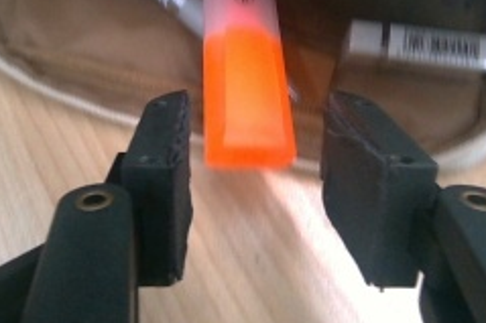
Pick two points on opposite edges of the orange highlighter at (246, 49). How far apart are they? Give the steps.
True size ~ 2.4 cm
Edge pixels: (201, 51), (281, 48)
Size in pixels = sqrt((281 - 201)**2 + (51 - 48)**2) = 80 px
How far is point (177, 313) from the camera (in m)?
0.132
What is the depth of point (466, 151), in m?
0.141
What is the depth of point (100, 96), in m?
0.156
